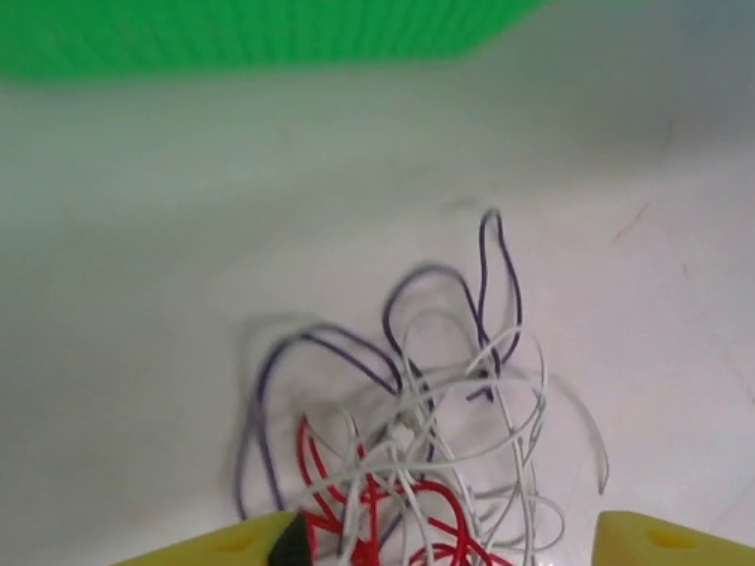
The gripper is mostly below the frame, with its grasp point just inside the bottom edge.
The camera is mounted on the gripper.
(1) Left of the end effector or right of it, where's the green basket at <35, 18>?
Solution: left
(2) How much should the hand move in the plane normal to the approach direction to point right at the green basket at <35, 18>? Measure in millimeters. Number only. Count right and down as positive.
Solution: [-91, -76]
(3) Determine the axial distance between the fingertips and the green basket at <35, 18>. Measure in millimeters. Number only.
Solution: 74
